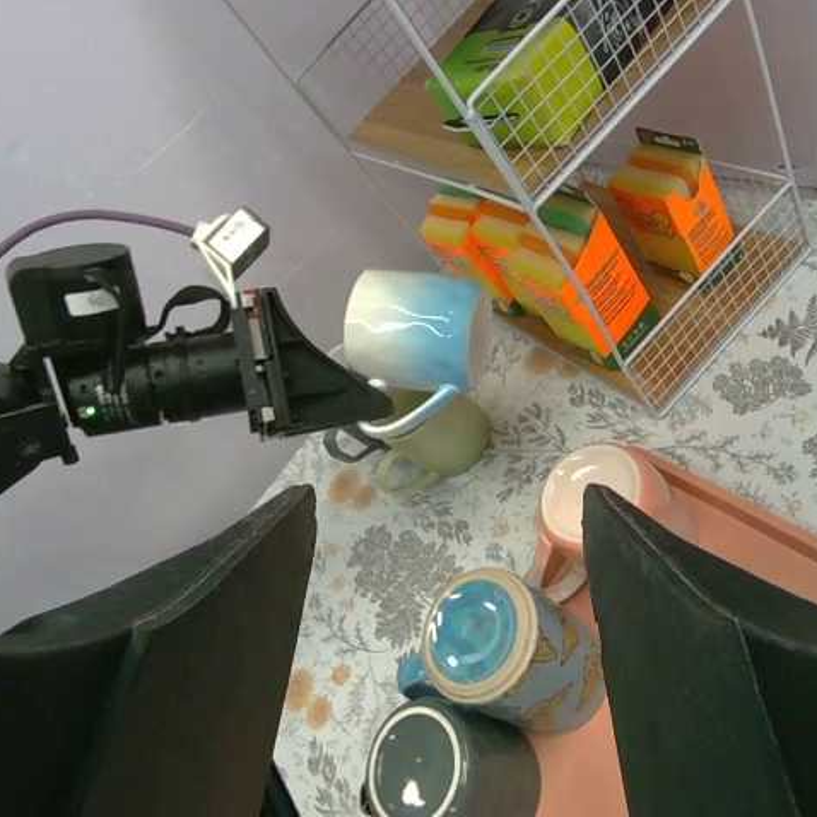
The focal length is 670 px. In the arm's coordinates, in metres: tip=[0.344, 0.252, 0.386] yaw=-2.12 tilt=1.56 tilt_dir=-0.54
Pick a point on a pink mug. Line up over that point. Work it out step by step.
Pink mug: at (617, 467)
Spot straight below the gripper: (806, 783)
Gap right in the image: about -0.041 m
Gap up in the image: about 0.173 m
Image right, in the arm's axes = (cos(yaw), sin(yaw)) = (cos(-2.12), sin(-2.12)) = (-0.522, -0.853)
Image up, in the arm's axes = (-sin(yaw), cos(yaw)) = (0.853, -0.522)
Move = gap right * image right + gap up * image up = -0.041 * (-0.522, -0.853) + 0.173 * (0.853, -0.522) = (0.169, -0.055) m
Target = tip + move = (0.344, 0.252) + (0.169, -0.055) = (0.513, 0.197) m
Distance to move = sqrt(0.169^2 + (-0.055)^2) = 0.178 m
Lined up already (within 0.02 m)? 0.178 >= 0.02, so no
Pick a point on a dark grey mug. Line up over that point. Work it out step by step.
Dark grey mug: at (443, 761)
Spot straight below the gripper: (806, 783)
Gap right in the image: about -0.184 m
Gap up in the image: about 0.015 m
Image right, in the arm's axes = (cos(yaw), sin(yaw)) = (cos(-2.12), sin(-2.12)) = (-0.522, -0.853)
Image up, in the arm's axes = (-sin(yaw), cos(yaw)) = (0.853, -0.522)
Move = gap right * image right + gap up * image up = -0.184 * (-0.522, -0.853) + 0.015 * (0.853, -0.522) = (0.109, 0.149) m
Target = tip + move = (0.344, 0.252) + (0.109, 0.149) = (0.453, 0.401) m
Distance to move = sqrt(0.109^2 + 0.149^2) = 0.185 m
Lined up already (within 0.02 m)? 0.185 >= 0.02, so no
